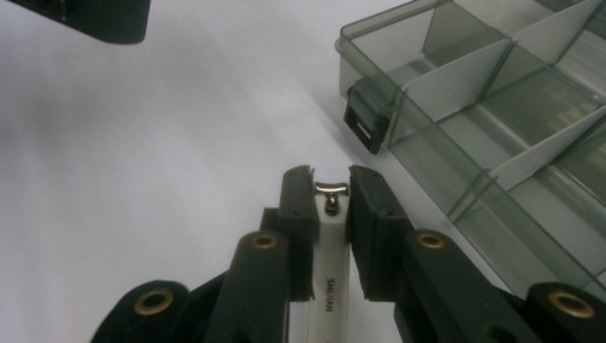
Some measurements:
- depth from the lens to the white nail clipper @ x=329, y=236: 8.8 centimeters.
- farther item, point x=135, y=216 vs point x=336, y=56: Point x=336, y=56.
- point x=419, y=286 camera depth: 5.9 centimeters.
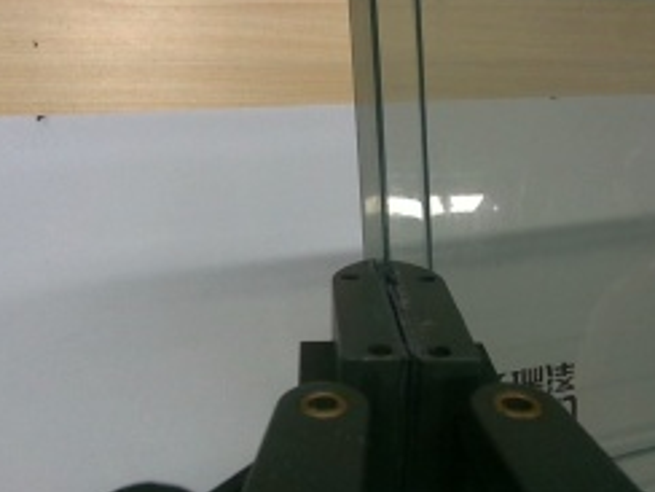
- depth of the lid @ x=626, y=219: 18.9 centimeters.
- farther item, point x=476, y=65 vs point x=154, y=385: Point x=476, y=65.
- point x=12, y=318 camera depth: 15.7 centimeters.
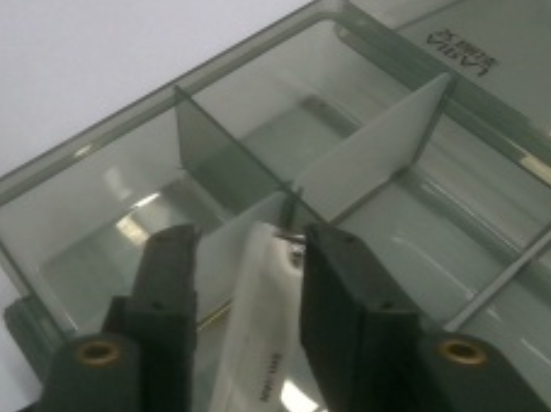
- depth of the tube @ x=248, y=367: 10.1 centimeters.
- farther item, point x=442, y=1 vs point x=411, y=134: Point x=442, y=1.
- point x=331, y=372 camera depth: 8.3 centimeters.
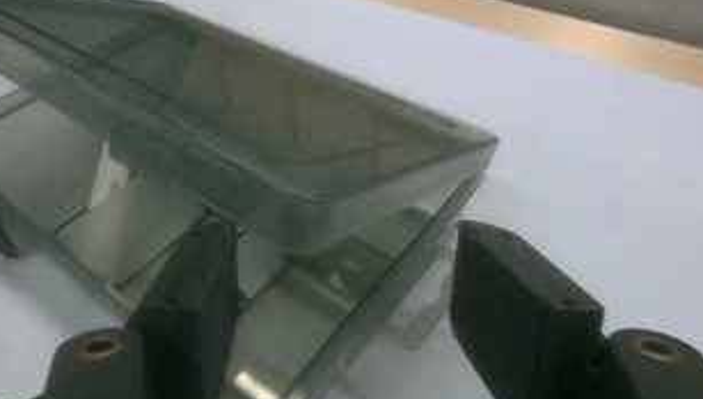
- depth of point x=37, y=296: 19.1 centimeters.
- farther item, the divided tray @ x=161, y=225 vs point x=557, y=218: Point x=557, y=218.
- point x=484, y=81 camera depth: 31.2 centimeters.
